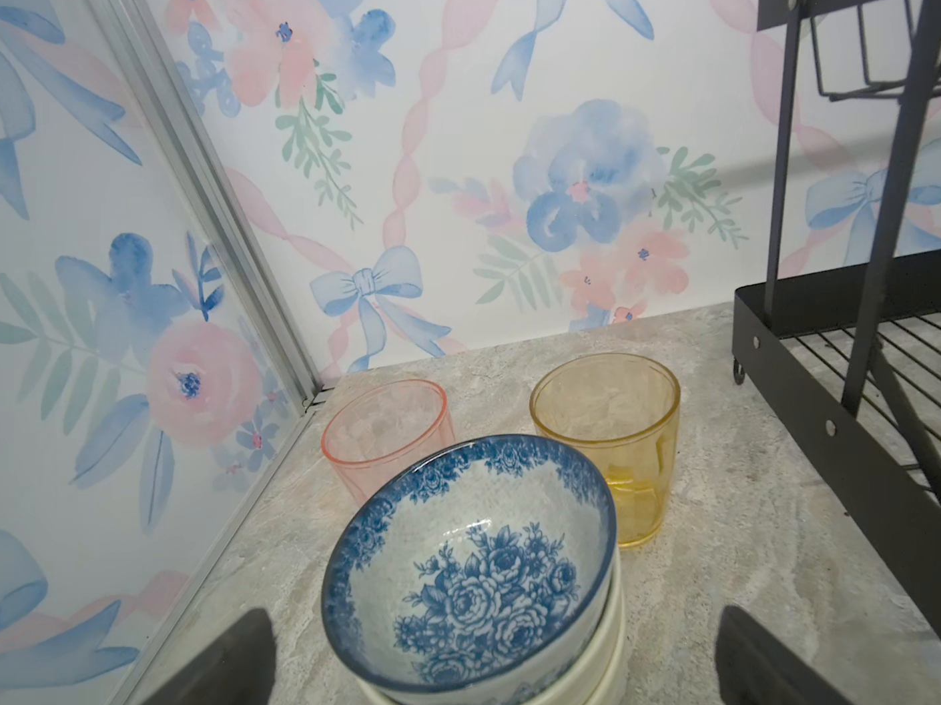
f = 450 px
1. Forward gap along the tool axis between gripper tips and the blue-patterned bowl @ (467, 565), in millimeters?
around 90 mm
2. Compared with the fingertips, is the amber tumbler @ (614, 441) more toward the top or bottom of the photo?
top
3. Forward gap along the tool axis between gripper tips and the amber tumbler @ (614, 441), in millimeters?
around 119 mm
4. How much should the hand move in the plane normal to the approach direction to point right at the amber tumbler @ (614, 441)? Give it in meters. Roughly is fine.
right 0.06 m and down 0.04 m
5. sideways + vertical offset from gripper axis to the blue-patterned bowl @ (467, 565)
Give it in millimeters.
left 11 mm and down 83 mm
